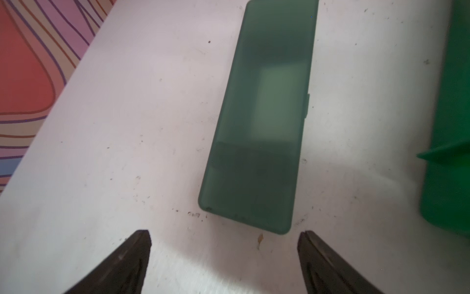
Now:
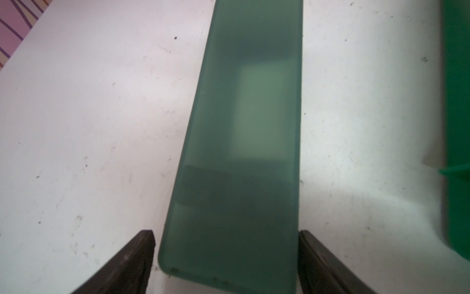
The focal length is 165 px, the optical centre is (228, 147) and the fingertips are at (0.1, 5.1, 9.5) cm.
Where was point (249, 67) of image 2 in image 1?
[268, 68]
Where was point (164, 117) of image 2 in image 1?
[199, 106]
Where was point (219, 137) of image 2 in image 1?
[243, 123]
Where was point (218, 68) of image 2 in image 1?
[243, 68]
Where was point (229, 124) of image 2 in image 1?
[250, 113]
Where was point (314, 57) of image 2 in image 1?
[326, 59]
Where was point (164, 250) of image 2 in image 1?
[202, 196]
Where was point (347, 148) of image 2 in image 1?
[345, 136]
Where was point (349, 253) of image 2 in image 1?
[337, 214]
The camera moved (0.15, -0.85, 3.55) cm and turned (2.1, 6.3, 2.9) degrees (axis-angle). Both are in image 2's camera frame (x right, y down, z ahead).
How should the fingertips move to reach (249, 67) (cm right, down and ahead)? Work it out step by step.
In image 1: (268, 68)
Lens distortion: small
With the camera's turn undone = (268, 68) rotated by (-2.1, -6.3, -2.9) degrees = (245, 75)
Shift in y = 75 - 67 = 8 px, too small to triangulate
Estimated depth ~ 12.8 cm
Right of the camera ~ 1.6 cm
Down from the camera ~ -5.8 cm
Offset = (right, down, depth) - fingertips = (1.6, -5.8, 12.8) - (0.1, 5.1, 9.5) = (1.5, -10.9, 3.3) cm
Between the fingers? no
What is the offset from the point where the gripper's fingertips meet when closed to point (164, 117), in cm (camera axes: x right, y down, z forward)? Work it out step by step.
In image 1: (199, 106)
Lens distortion: small
With the camera's turn undone = (199, 106) rotated by (-2.1, -6.3, -2.9) degrees = (178, 113)
Shift in x = 178 - 164 = 14 px
Pixels from centre = 178 - 228 = -50 px
Depth = (focal length * move right - pixels from centre * move ahead) / shift = (165 * 0.15 - (-50) * 3.55) / 14 = (24.75 - (-177.5)) / 14 = 202.25 / 14 = 14.4 cm
Right of the camera ~ -5.6 cm
Down from the camera ~ -2.4 cm
Offset = (right, down, depth) - fingertips = (-5.6, -2.4, 14.4) - (0.1, 5.1, 9.5) = (-5.7, -7.5, 4.9) cm
Between the fingers? no
